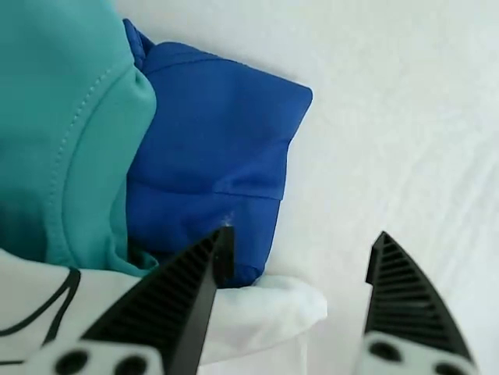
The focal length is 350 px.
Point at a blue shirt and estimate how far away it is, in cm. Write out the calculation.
Pixel: (211, 156)
Edge pixels: (163, 257), (218, 57)
Size in the image = √((218 − 163)² + (257 − 57)²) = 207 px
Physical size ≈ 9.6 cm
Distance from the camera = focal length × physical size / size in the image = 350 × 9.6 / 207 = 16.2 cm
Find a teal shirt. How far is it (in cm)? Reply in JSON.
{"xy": [63, 117], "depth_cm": 12.6}
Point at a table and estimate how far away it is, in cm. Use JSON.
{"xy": [405, 117], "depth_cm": 17.6}
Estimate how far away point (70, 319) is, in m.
0.126
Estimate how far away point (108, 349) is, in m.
0.074
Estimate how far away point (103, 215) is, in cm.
13.9
